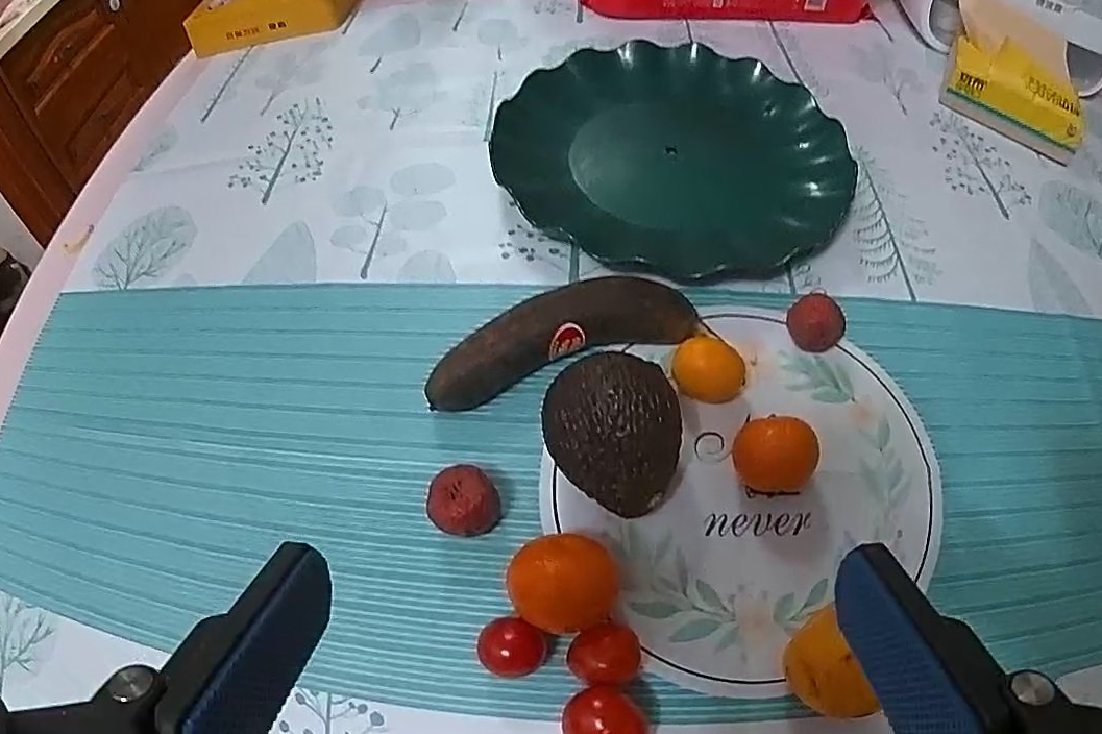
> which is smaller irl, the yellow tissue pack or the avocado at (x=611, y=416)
avocado
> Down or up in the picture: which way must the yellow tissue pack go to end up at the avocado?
down
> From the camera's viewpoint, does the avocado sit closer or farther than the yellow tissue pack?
closer
